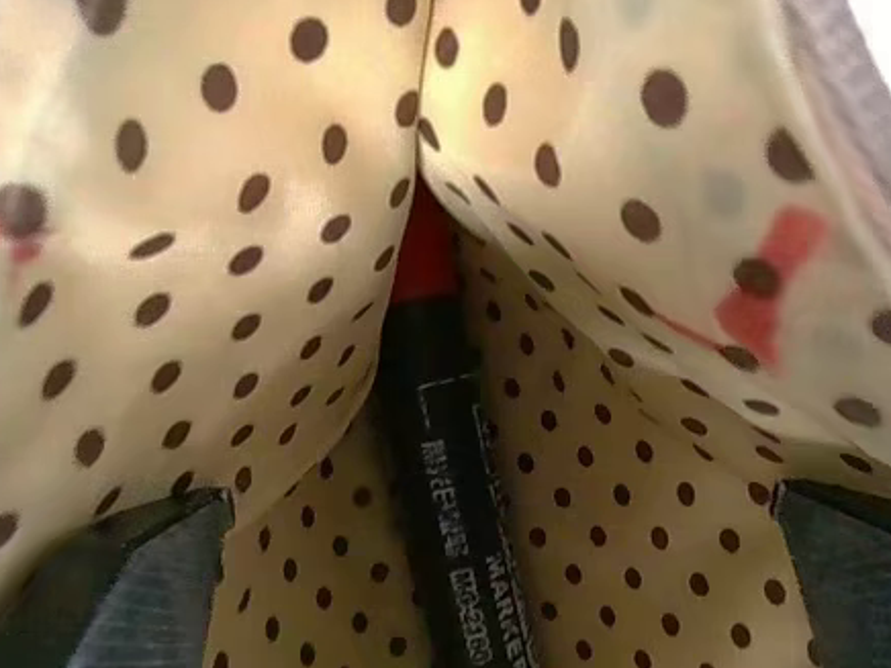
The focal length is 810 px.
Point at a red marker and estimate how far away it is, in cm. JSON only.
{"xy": [458, 605], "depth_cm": 13.9}
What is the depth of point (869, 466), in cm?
8.1
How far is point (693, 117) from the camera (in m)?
0.060
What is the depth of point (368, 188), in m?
0.088
